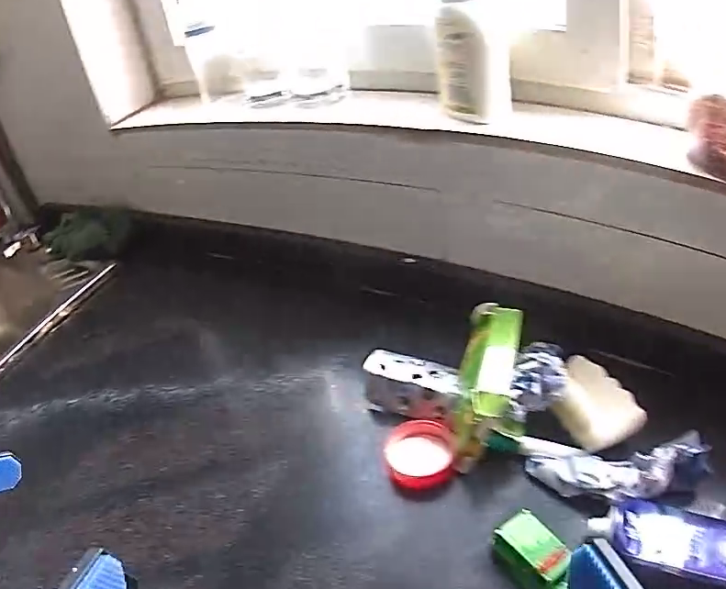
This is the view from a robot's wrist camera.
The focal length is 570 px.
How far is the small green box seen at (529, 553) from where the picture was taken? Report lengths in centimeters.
30.3
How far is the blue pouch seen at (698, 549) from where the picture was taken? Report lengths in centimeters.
28.9
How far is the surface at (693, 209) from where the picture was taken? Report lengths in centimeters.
36.2
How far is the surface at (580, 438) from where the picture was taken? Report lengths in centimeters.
37.0
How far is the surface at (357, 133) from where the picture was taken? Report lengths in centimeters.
49.3
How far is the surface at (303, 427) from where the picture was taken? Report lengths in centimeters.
44.3
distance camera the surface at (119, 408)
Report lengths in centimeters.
49.4
